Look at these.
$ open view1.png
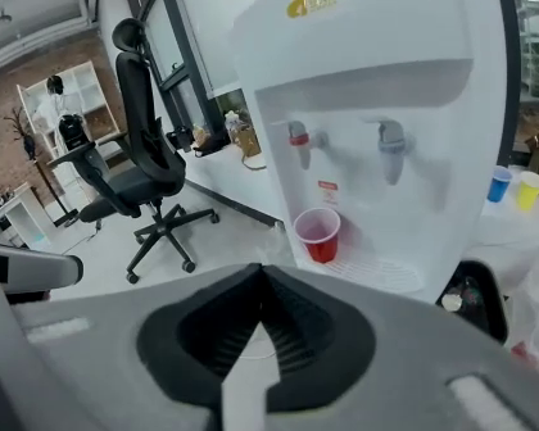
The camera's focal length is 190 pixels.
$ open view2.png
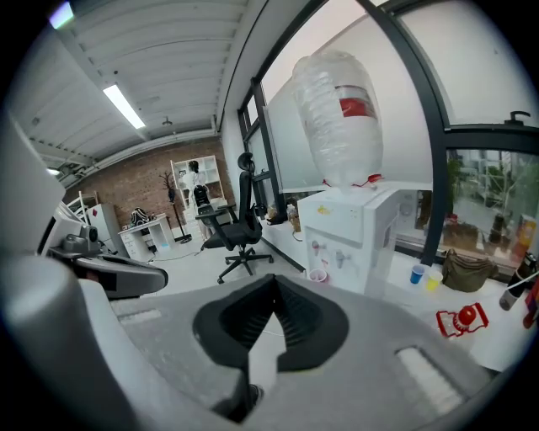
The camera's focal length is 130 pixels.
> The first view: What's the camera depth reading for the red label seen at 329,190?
Roughly 30.3 centimeters from the viewpoint.
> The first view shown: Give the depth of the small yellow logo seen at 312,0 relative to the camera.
It's about 10.5 centimeters away.
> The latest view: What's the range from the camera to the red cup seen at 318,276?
The depth is 50.2 centimeters.
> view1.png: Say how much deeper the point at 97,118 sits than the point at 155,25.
It's 81.0 centimeters deeper.
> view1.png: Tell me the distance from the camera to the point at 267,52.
The point at 267,52 sits about 17.3 centimeters away.
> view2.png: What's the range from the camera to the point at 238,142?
About 238.1 centimeters from the camera.
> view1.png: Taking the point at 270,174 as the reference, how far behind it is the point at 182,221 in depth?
Looks like 86.5 centimeters.
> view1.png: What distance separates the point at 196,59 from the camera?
It's roughly 109.4 centimeters from the lens.
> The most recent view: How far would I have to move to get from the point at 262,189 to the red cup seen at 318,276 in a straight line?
Looks like 220.5 centimeters.
